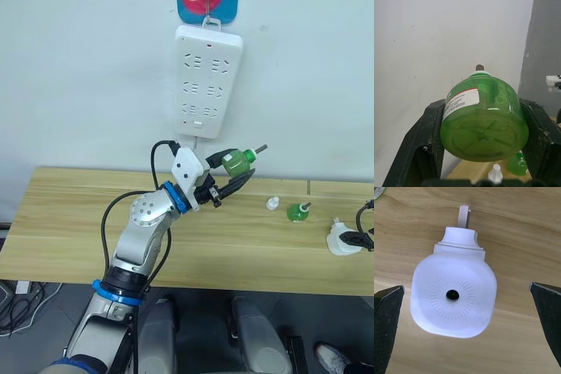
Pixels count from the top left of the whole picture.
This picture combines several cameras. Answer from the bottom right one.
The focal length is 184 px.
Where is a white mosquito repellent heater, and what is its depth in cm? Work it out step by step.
Pixel: (453, 296)
Edges: (418, 265), (495, 276)
Apparent size = √((495 - 418)² + (276 - 265)²) = 78 px
Physical size ≈ 4.5 cm
Distance from the camera = focal length × physical size / apparent size = 184 × 4.5 / 78 = 10.6 cm
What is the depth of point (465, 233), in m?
0.113
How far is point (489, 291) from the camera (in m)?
0.104
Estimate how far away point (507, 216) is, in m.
0.153
